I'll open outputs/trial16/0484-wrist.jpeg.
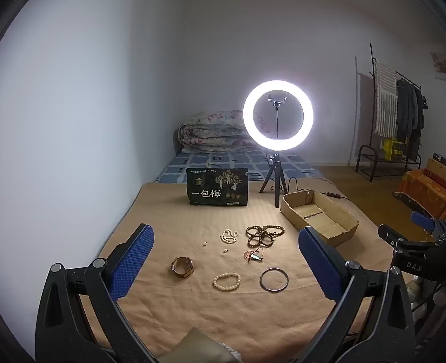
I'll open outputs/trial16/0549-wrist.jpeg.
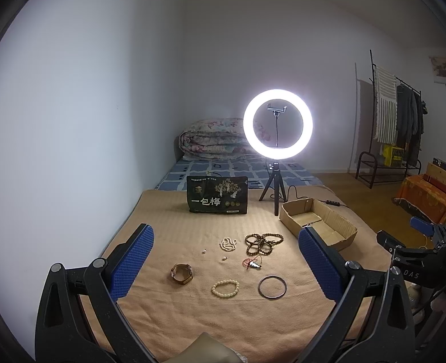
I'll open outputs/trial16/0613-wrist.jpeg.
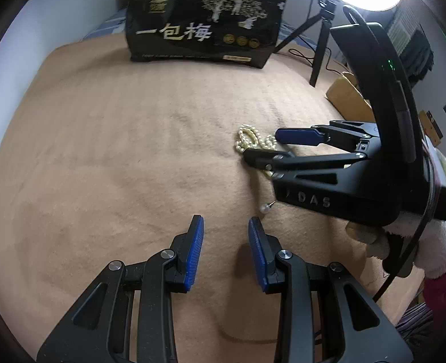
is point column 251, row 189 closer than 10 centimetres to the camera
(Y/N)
N.
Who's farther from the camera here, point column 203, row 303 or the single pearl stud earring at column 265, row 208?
The single pearl stud earring at column 265, row 208.
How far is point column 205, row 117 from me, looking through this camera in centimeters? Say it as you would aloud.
Eighteen centimetres.
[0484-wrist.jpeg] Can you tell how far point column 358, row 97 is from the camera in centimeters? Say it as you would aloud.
One hundred sixty centimetres.
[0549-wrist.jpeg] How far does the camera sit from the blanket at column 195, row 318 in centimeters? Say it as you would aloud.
Twenty-nine centimetres.
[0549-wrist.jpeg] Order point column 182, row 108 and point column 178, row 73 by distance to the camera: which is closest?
Point column 178, row 73.
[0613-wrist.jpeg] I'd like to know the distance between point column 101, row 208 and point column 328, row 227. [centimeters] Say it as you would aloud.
Twenty-one centimetres.
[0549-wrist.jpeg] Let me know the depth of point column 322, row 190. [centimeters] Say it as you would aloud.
Eighty-four centimetres.
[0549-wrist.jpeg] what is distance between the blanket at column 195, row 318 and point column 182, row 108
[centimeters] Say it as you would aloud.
One hundred sixty-six centimetres.
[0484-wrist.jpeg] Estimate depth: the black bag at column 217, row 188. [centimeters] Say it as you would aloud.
Sixty-six centimetres.
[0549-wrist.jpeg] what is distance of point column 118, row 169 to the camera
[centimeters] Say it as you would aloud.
Fifty-eight centimetres.
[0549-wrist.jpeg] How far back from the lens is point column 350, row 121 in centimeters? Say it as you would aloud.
One hundred seventy-four centimetres.
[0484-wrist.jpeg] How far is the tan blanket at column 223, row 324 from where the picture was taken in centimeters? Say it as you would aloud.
Twenty-seven centimetres.
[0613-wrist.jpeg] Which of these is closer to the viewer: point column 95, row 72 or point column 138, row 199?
Point column 138, row 199.
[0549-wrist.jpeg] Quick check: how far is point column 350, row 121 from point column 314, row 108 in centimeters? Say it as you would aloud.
Sixty centimetres.
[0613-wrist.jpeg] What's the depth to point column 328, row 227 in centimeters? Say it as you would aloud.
Fifteen centimetres.
